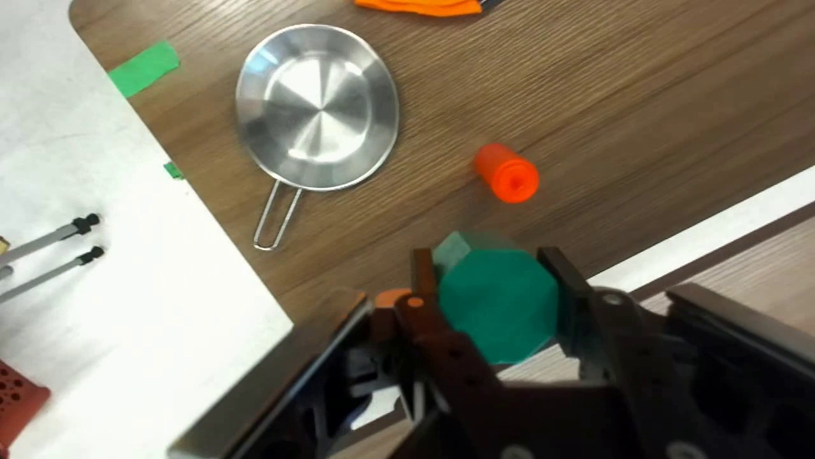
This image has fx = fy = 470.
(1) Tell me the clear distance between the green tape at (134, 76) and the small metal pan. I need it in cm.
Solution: 5.5 cm
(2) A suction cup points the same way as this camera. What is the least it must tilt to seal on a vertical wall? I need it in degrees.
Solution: 73 deg
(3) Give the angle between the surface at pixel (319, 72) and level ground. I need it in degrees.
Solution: 5 deg
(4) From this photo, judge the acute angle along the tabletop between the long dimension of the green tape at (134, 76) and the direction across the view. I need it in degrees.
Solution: 30 deg
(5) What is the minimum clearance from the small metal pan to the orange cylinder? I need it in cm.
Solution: 7.1 cm
